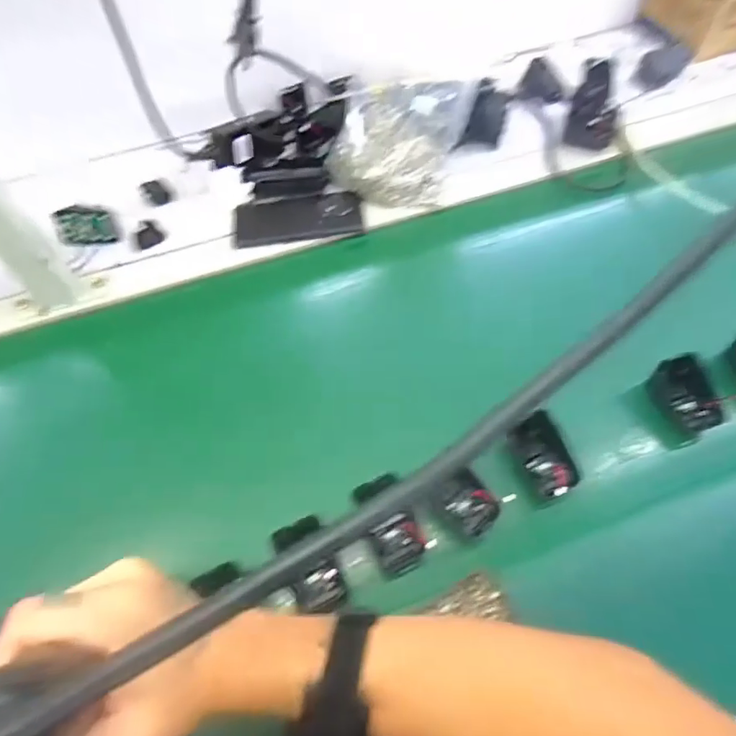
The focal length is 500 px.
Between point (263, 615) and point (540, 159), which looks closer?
point (263, 615)

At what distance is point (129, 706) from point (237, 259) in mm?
462

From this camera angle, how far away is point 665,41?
762 mm

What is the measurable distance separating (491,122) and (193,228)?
41.3 cm

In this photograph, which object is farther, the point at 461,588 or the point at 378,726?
the point at 461,588

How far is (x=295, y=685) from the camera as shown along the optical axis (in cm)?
25.0

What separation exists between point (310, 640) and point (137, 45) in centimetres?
68.0

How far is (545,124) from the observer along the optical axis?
68.4 cm

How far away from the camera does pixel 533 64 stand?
715 millimetres

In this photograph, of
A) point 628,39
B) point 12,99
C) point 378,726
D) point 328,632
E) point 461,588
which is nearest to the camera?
point 378,726

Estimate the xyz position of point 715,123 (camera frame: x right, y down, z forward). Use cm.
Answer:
(51.0, -35.9, 73.1)

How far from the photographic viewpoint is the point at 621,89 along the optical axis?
2.344 feet

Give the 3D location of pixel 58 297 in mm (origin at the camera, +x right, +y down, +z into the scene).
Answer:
(-337, -76, 542)

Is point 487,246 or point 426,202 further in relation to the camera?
point 487,246

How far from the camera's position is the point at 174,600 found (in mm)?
268

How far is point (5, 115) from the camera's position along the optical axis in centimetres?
51.4

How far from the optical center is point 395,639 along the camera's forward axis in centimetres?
26.7

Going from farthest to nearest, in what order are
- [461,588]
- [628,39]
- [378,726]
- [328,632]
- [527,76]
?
[628,39], [527,76], [461,588], [328,632], [378,726]

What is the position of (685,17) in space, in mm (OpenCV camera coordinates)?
(472, -520, 739)

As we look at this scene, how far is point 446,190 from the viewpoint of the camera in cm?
62.0

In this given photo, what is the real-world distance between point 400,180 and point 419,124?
0.265 ft

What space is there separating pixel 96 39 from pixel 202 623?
0.678m

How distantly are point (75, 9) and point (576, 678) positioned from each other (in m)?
0.753
